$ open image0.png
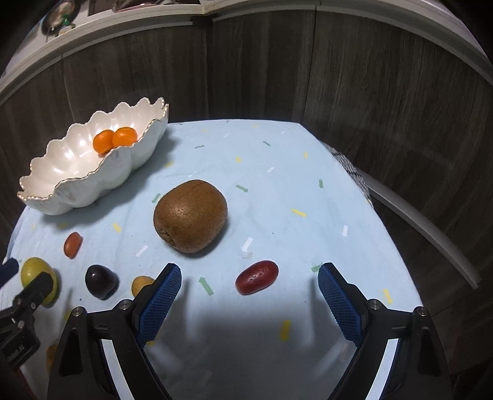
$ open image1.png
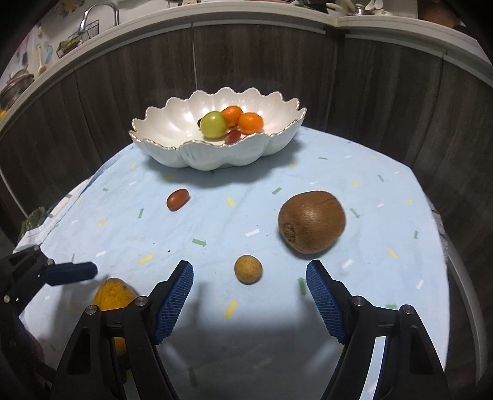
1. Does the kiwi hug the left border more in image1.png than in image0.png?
No
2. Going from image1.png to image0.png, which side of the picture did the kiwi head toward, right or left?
Left
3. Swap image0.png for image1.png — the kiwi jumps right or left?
Right
